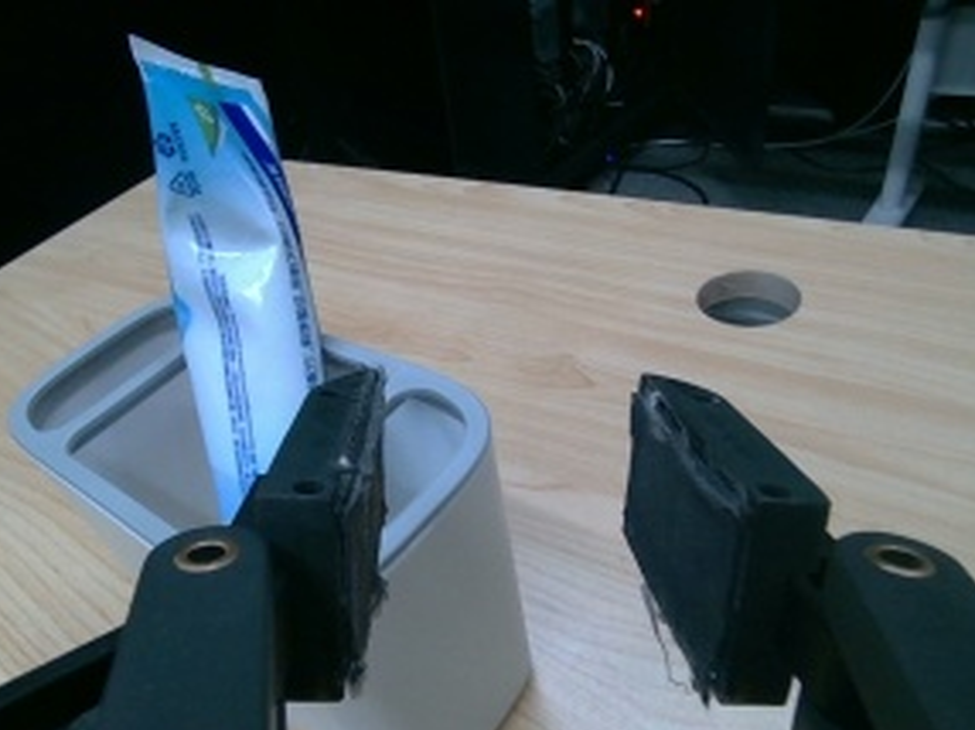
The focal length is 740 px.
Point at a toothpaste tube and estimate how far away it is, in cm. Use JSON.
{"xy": [226, 209], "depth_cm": 19.5}
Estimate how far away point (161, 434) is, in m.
0.23
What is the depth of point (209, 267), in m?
0.20
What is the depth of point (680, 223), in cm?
44.1
